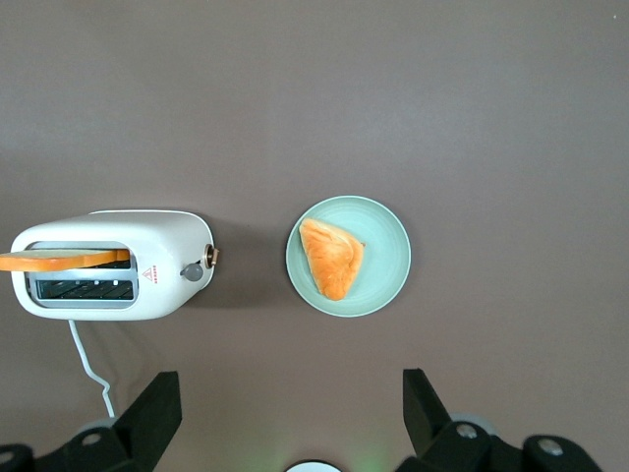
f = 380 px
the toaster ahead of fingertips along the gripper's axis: 320 mm
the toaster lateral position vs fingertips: left 180 mm
